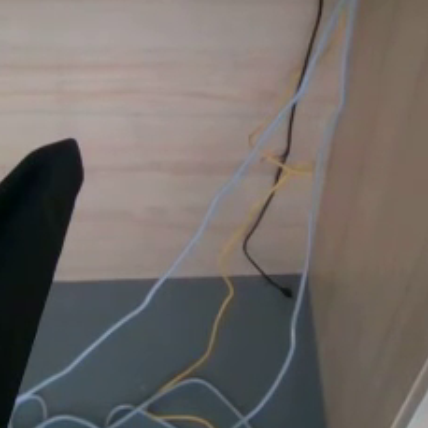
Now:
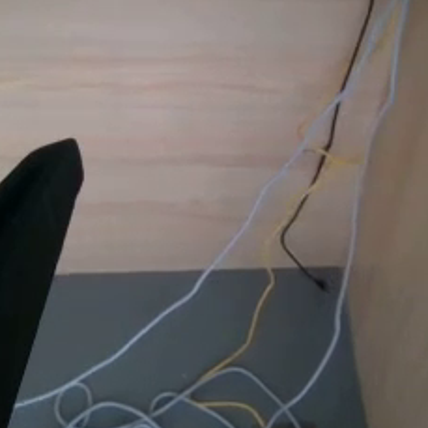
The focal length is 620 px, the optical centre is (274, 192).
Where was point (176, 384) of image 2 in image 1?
[134, 396]
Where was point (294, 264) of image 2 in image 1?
[256, 272]
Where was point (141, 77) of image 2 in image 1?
[87, 84]
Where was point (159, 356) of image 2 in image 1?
[117, 366]
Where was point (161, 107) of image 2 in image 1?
[111, 114]
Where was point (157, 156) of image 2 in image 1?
[111, 163]
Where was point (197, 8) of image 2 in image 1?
[139, 13]
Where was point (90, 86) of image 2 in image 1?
[36, 94]
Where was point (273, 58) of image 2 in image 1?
[222, 64]
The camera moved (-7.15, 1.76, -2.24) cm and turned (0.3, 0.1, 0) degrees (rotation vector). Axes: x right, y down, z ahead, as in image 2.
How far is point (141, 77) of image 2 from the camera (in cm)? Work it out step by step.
Match in image 1: (87, 84)
Lens distortion: small
With the camera's turn undone = (87, 84) rotated by (-0.3, -0.1, 0) degrees = (86, 87)
Shift in x = 86 − 141 = -55 px
Pixels from centre = 86 − 274 = -188 px
Depth = (focal length × move right − pixels from centre × move ahead) / shift = (620 × (-7.15) − (-188) × (-2.24)) / (-55) = (-4433 − 421.12) / (-55) = -4854.12 / (-55) = 88.3 cm
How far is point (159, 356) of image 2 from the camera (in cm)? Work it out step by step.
Match in image 1: (117, 366)
Lens distortion: small
With the camera's turn undone = (117, 366) rotated by (-0.3, -0.1, 0) degrees = (116, 370)
Shift in x = 116 − 159 = -43 px
Pixels from centre = 116 − 274 = -158 px
Depth = (focal length × move right − pixels from centre × move ahead) / shift = (620 × (-7.15) − (-158) × (-2.24)) / (-43) = (-4433 − 353.92) / (-43) = -4786.92 / (-43) = 111.3 cm
